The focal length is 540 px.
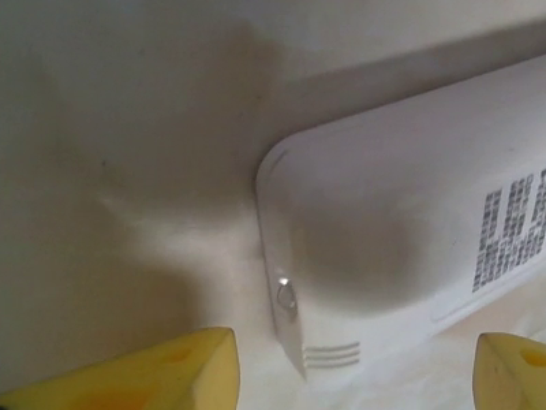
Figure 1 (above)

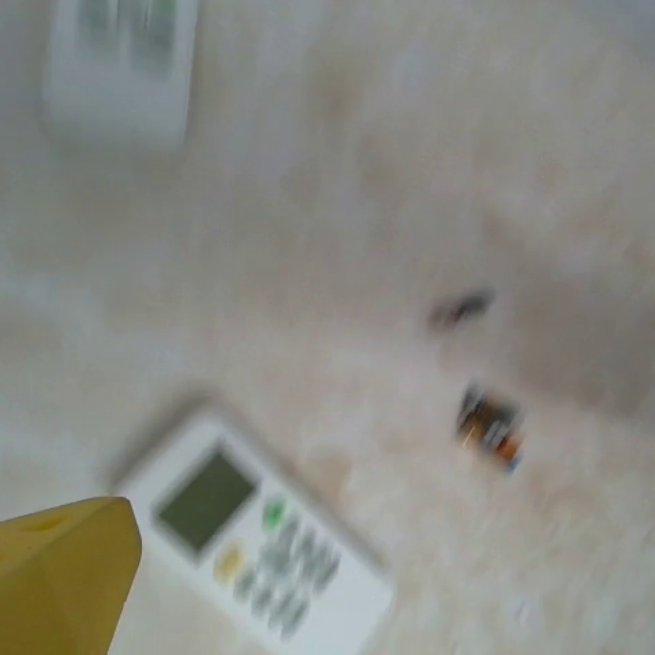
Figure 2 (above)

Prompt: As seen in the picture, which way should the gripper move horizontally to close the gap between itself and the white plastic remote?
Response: Left.

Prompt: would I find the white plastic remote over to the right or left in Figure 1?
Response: Right.

